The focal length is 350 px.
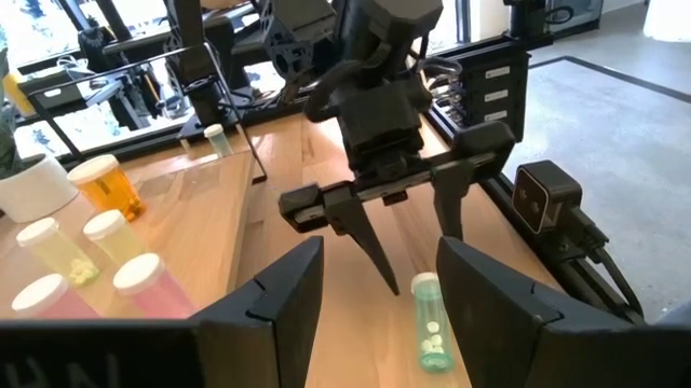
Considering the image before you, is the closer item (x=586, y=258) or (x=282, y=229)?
(x=586, y=258)

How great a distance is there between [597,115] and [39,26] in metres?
3.578

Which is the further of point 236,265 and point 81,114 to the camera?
point 81,114

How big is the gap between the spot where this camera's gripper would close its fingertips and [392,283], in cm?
15.3

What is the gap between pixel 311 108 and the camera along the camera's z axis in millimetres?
281

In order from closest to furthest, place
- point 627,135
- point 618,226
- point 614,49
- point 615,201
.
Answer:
point 618,226 → point 615,201 → point 627,135 → point 614,49

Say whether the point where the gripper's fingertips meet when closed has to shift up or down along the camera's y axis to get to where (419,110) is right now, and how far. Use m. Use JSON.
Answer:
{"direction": "up", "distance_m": 0.078}

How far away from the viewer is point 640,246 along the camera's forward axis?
1202 millimetres

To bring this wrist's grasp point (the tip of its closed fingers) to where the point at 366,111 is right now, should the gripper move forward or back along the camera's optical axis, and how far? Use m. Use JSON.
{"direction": "forward", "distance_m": 0.120}

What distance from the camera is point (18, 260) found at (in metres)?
0.463

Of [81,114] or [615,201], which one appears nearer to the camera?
[615,201]

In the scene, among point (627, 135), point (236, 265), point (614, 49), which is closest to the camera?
point (236, 265)

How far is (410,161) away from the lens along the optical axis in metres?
0.267

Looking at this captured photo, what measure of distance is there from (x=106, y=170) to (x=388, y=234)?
0.960ft

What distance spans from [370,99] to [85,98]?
1960 millimetres

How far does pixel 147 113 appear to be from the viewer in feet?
7.105

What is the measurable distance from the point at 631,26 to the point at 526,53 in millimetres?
3348

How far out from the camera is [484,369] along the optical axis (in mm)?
79

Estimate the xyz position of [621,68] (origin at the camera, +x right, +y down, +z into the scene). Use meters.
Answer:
(1.864, -0.881, 2.362)

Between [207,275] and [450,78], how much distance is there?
572mm

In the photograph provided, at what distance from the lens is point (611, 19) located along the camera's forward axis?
10.517ft

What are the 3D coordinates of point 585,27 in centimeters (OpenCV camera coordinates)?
(219.4, -157.3, 319.8)

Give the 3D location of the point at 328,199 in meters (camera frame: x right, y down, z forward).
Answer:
(-0.015, 0.002, 0.263)

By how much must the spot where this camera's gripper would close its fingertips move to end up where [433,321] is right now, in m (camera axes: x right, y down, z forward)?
(0.050, 0.070, 0.139)

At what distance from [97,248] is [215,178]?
138 mm

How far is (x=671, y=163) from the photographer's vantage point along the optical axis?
1505 mm

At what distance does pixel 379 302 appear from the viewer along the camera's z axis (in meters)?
0.275
